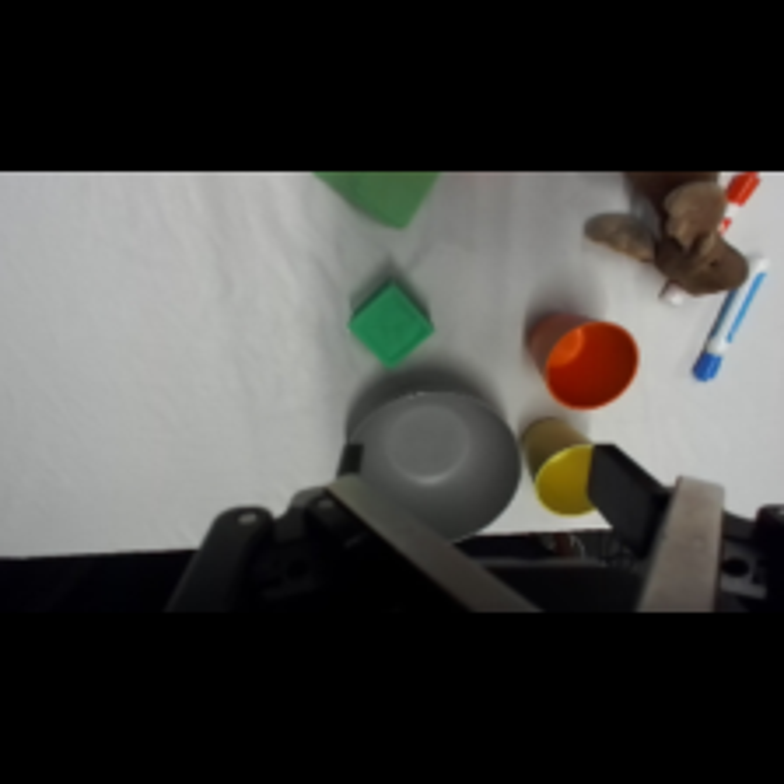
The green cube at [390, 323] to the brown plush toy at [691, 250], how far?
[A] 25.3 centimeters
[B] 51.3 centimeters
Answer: [A] 25.3 centimeters
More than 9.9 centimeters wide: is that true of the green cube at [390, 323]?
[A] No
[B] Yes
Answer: [A] No
